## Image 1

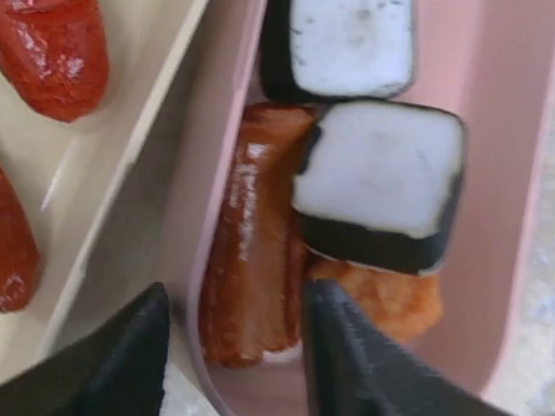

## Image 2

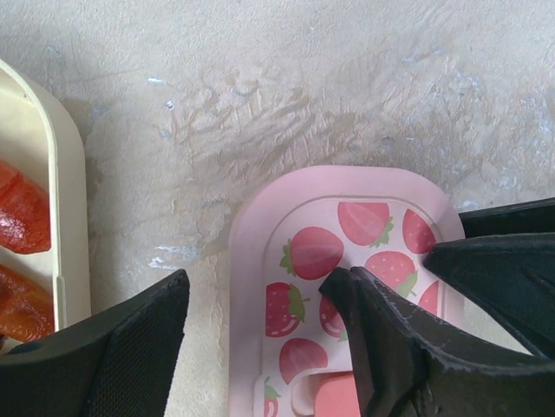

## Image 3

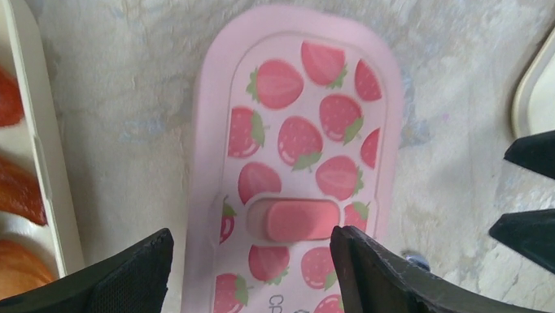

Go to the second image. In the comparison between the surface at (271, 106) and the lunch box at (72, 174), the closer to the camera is the lunch box at (72, 174).
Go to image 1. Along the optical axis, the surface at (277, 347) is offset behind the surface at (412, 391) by 0.085 m.
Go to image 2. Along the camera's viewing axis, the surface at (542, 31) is 0.213 m out.
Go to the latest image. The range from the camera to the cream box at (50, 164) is 0.142 m.
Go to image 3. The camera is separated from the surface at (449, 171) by 0.257 m.
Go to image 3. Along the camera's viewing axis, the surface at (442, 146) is 0.252 m out.
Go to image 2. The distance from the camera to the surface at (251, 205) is 0.139 m.
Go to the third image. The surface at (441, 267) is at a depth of 0.265 m.
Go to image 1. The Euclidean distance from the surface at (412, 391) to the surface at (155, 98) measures 0.084 m.
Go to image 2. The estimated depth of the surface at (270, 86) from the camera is 0.187 m.
